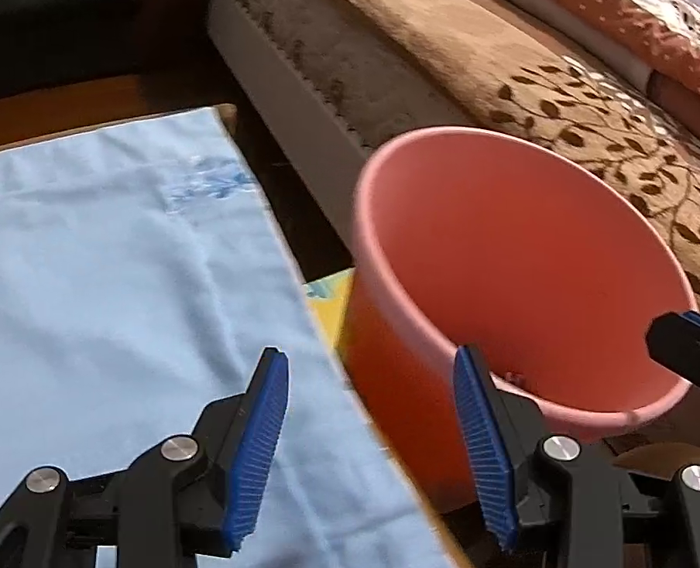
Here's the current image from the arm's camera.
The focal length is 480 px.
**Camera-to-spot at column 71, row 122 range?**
100.5 cm

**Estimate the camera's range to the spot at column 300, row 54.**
75.1 cm

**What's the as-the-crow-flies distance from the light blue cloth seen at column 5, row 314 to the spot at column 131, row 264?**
7.3 cm

